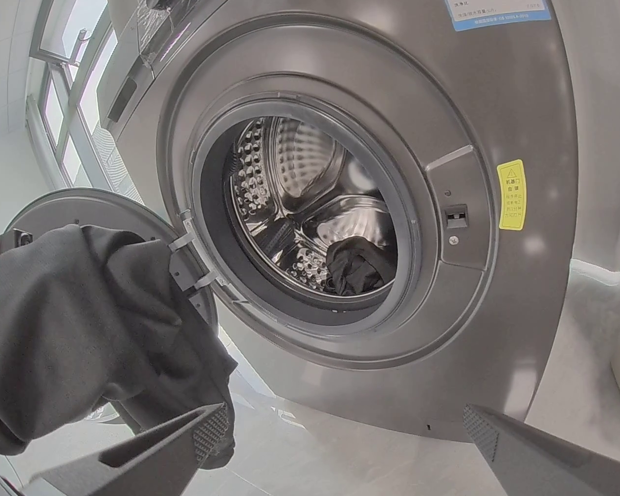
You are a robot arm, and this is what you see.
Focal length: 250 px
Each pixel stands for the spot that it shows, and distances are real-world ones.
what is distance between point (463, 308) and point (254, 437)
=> ~62.2 centimeters
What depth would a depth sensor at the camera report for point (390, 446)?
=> It's 41.1 centimeters away.
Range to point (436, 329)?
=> 25.4 centimeters, roughly.
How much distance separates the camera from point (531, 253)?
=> 16.1 centimeters, roughly.
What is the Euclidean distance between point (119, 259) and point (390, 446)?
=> Best guess: 55.9 centimeters.
